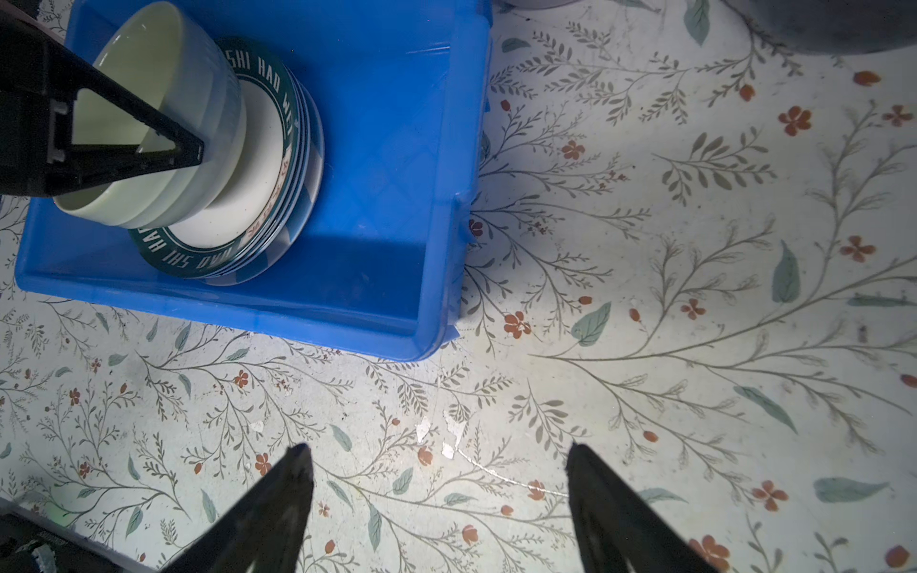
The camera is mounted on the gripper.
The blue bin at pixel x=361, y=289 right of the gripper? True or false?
False.
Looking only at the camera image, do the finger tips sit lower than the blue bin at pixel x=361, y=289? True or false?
True.
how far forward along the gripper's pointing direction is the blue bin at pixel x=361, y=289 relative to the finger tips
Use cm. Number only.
17.5
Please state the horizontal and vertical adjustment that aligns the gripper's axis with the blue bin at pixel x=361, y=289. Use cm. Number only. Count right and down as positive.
(-6.4, 4.0)
